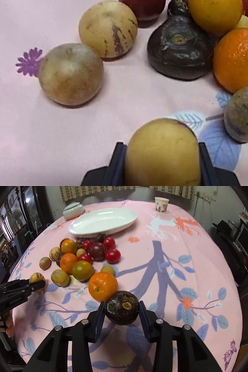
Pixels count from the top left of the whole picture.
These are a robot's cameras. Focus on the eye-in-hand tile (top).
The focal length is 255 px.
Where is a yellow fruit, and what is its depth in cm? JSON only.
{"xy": [162, 169], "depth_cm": 9.3}
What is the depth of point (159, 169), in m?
0.093
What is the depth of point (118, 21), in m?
0.163
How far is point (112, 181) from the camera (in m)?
0.088
